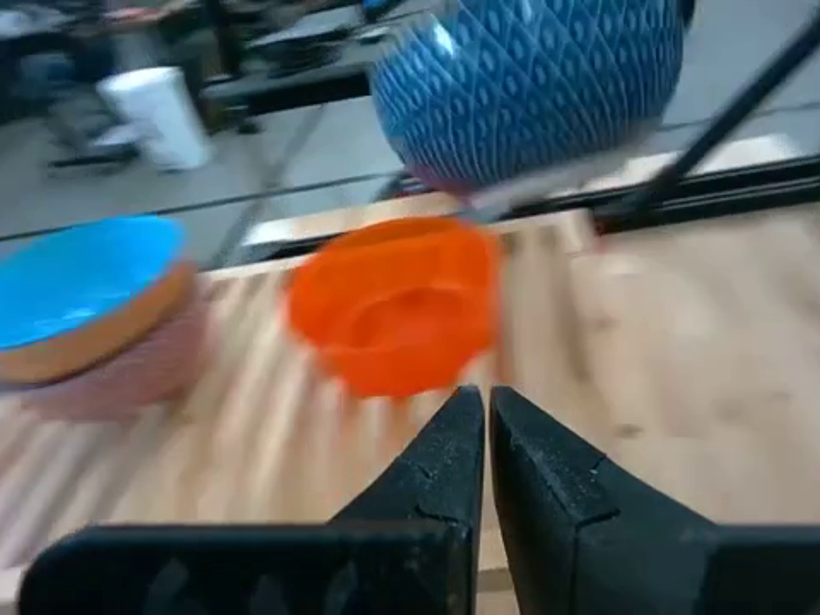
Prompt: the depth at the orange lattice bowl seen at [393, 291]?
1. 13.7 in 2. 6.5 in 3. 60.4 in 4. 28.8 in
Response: 1

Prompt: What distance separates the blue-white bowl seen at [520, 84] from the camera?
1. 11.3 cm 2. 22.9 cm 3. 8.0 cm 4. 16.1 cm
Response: 4

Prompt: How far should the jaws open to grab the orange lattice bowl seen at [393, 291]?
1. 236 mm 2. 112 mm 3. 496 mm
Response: 2

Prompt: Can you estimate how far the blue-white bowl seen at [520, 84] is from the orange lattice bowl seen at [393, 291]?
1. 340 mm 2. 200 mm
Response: 2

